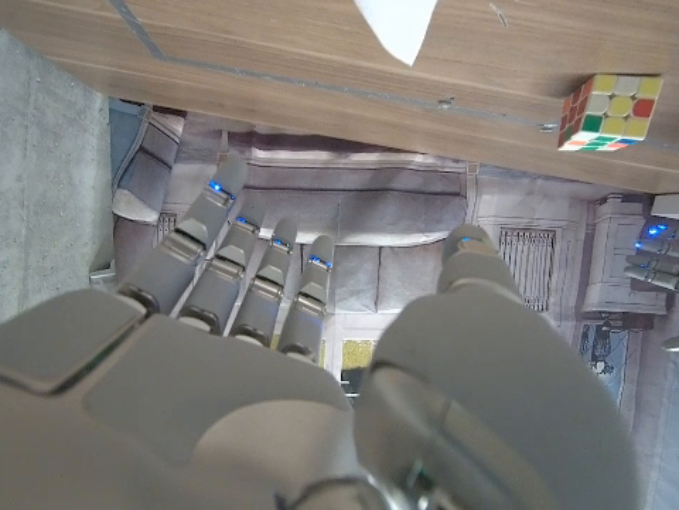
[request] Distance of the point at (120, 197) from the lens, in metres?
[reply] ~0.668 metres
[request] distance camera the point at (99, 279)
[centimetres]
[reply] ~72.9 centimetres
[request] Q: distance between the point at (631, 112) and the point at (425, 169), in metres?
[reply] ~0.437 metres
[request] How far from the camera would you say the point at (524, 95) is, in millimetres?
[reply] ~448 millimetres
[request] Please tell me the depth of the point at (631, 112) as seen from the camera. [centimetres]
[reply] ~39.2 centimetres
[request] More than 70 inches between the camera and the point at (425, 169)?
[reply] nope
